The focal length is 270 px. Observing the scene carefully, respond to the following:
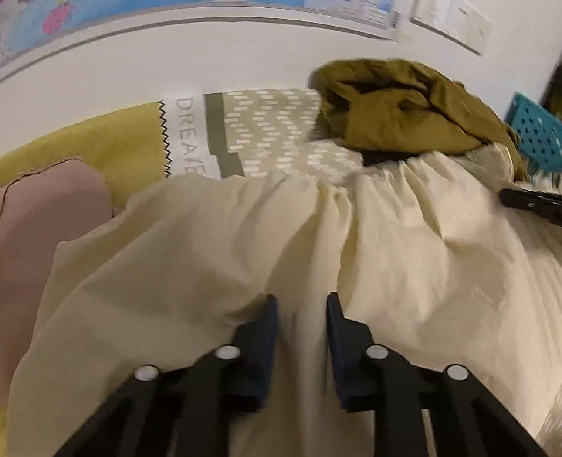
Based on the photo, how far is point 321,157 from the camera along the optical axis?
286 mm

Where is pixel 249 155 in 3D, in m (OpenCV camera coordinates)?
(-0.035, -0.081, 0.290)

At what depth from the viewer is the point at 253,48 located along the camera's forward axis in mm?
258

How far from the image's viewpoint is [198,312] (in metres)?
0.110

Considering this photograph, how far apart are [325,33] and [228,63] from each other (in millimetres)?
128

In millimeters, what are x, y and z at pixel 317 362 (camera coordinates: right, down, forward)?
(13, 51, 91)

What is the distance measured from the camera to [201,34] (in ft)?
0.728

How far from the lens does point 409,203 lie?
17.1 centimetres

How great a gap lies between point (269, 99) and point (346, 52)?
0.130 metres

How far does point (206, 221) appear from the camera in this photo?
0.424 ft

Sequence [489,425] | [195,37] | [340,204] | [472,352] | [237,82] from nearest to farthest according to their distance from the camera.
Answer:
[489,425], [472,352], [340,204], [195,37], [237,82]

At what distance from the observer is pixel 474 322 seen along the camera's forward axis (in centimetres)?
11.7

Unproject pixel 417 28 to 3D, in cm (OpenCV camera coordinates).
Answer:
(20.5, -31.6, 28.9)

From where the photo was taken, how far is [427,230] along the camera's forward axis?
166 mm

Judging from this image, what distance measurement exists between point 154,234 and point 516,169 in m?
0.490

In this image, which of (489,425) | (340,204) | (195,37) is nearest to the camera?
(489,425)

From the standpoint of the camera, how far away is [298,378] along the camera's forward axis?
89mm

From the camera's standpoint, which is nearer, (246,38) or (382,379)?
(382,379)

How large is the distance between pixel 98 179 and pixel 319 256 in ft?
0.635

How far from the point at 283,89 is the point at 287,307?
11.63 inches

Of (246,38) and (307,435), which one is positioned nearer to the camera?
(307,435)

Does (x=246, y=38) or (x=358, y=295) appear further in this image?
(x=246, y=38)

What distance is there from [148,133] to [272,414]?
11.46 inches
